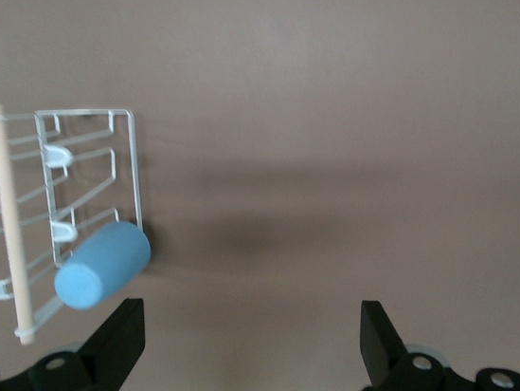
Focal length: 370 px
The cup at (102,266) and the dowel at (8,231): which one is nearer to the camera? Reply in plain English.
=> Should be the dowel.
Let's figure out how wide the cup at (102,266) is. Reply in plain English.
=> About 7.3 cm.
The cup at (102,266) length? Reply in plain English.
=> About 13.8 cm, I think.
